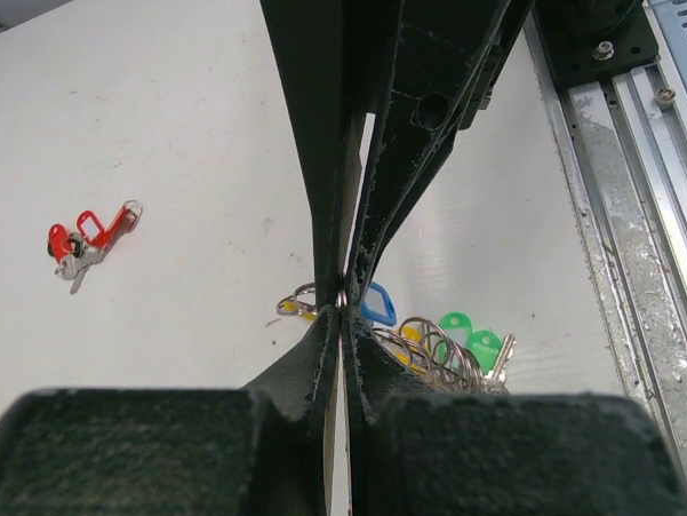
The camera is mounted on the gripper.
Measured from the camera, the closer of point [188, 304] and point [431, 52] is point [431, 52].
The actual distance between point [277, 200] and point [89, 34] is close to 39.8 centimetres.
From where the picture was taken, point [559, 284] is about 29.6 centimetres away.
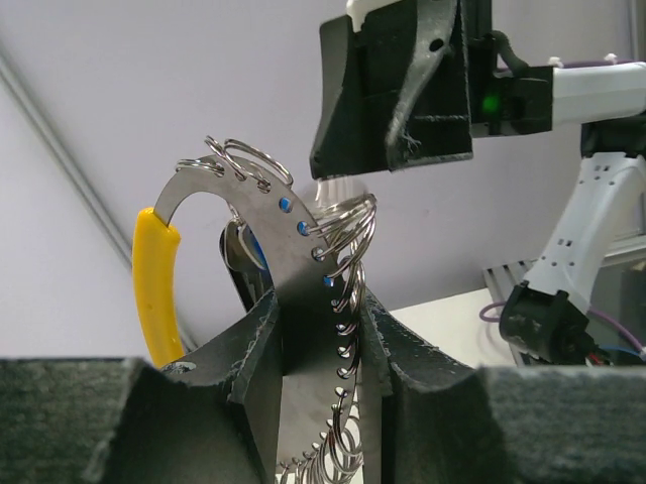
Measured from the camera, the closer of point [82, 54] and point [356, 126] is point [356, 126].
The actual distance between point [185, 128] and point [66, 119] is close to 25.5 centimetres.
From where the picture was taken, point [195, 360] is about 7.8 centimetres away.
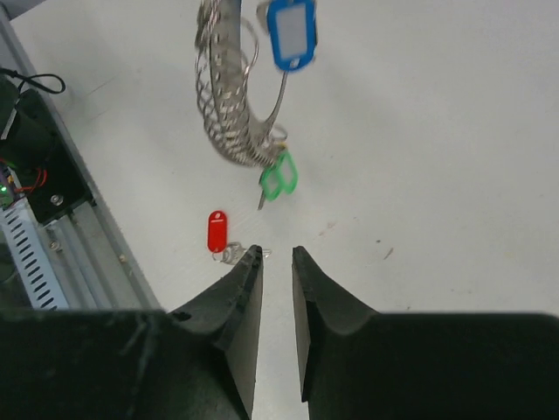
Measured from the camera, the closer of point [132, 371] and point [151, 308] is point [132, 371].
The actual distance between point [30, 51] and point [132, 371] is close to 63.9 centimetres.
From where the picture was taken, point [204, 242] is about 38.1 centimetres away.
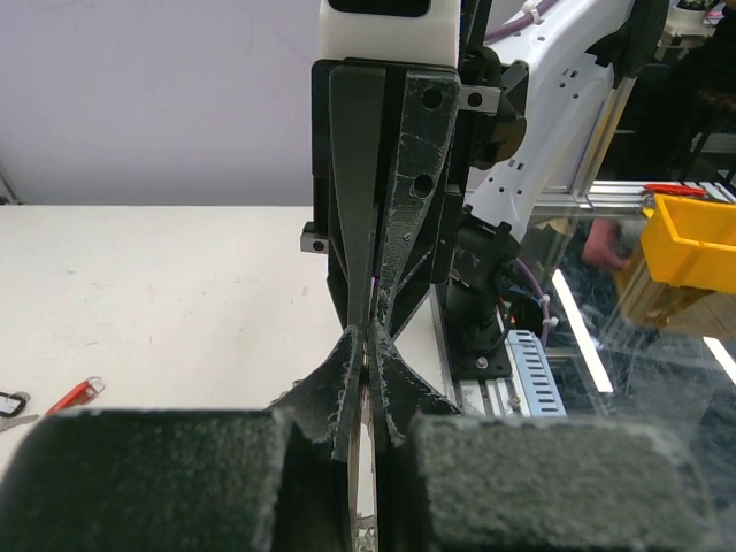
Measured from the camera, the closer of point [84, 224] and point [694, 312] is point [694, 312].
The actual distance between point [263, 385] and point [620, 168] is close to 217.5 centimetres.
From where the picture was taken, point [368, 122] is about 17.4 centimetres away.
